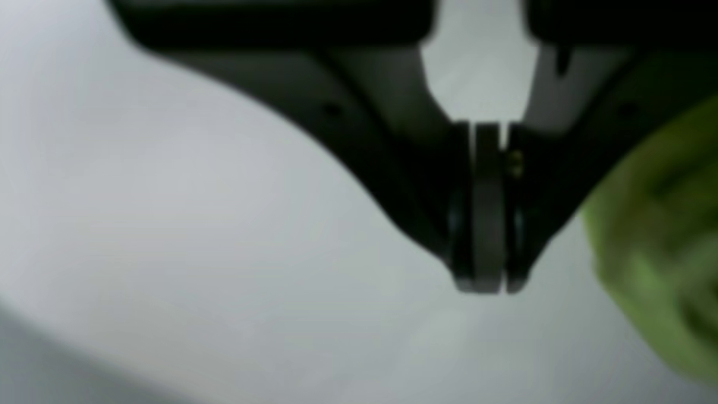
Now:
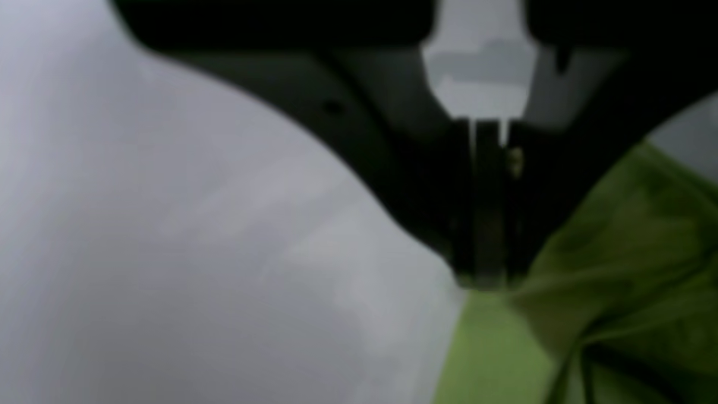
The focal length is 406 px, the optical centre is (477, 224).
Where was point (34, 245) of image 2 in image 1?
[377, 271]
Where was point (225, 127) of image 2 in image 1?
hidden
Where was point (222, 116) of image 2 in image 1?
hidden
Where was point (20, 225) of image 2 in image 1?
[363, 260]
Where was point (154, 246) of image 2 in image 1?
hidden
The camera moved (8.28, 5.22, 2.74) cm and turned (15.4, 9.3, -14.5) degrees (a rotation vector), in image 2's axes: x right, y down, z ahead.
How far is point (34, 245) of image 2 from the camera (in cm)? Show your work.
Match in image 1: (377, 271)
Lens distortion: small
Corrected for the turn = (377, 271) rotated by (-15.4, -9.3, 14.5) degrees = (270, 354)
Shift in x = 270 - 34 = 236 px
Pixels from centre = 270 - 477 = -207 px
Depth = (focal length · move right - pixels from centre · move ahead) / shift = (406 · 8.28 - (-207) · 2.74) / 236 = (3361.68 - (-567.18)) / 236 = 3928.86 / 236 = 16.6 cm
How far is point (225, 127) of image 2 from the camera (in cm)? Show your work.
Match in image 1: hidden, so can't triangulate
Depth ≈ 17.6 cm
